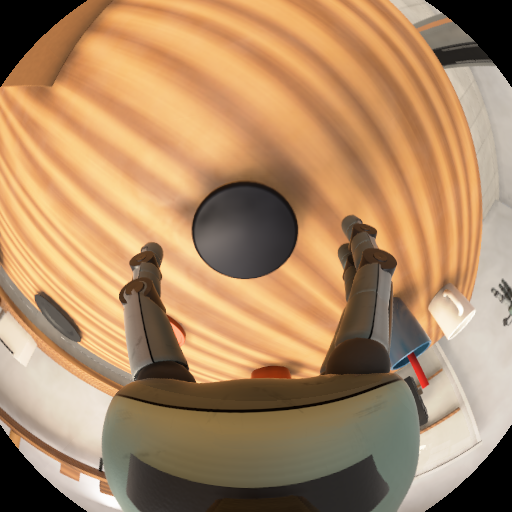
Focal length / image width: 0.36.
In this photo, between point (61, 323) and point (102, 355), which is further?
point (102, 355)

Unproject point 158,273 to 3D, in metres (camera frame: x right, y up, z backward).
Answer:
(-0.059, -0.011, -0.101)

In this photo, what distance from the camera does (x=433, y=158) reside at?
0.124m

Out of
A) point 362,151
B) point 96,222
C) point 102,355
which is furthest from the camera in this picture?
point 102,355

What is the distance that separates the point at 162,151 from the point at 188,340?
274 millimetres

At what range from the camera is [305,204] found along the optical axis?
0.160 metres

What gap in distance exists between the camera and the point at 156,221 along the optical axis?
0.162m

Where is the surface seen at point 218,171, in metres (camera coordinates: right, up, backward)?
(-0.031, 0.071, -0.141)

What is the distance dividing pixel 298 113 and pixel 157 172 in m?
0.131

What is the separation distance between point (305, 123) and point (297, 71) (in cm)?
5.0

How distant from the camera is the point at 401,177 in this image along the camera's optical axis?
0.142 m

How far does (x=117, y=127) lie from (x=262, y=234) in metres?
0.171

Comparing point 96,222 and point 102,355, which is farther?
point 102,355

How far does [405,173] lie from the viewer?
139 mm

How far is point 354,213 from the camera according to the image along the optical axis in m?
0.165

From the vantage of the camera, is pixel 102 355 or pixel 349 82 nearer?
pixel 349 82

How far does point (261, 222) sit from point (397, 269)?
0.713ft

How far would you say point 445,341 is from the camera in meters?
1.027

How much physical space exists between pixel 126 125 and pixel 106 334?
39.0cm

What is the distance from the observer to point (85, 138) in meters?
0.103

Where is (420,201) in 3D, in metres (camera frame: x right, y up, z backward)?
(0.201, 0.067, -0.155)

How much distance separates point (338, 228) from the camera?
6.85 inches

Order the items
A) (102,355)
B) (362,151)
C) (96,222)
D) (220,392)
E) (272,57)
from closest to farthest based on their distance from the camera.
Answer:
(220,392), (272,57), (362,151), (96,222), (102,355)
